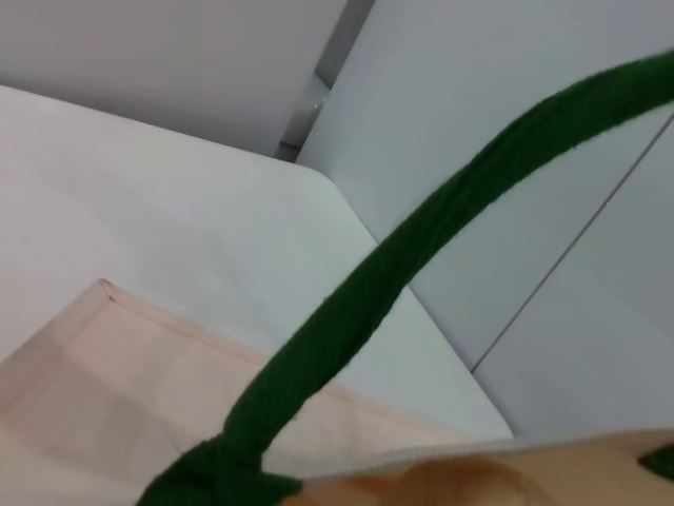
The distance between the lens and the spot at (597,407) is 46 centimetres.
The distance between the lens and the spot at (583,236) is 49 centimetres.
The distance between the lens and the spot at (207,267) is 48 centimetres.
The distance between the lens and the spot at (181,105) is 73 centimetres.
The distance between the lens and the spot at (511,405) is 52 centimetres.
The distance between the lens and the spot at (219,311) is 44 centimetres.
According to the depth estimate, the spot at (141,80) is 68 centimetres from the camera.
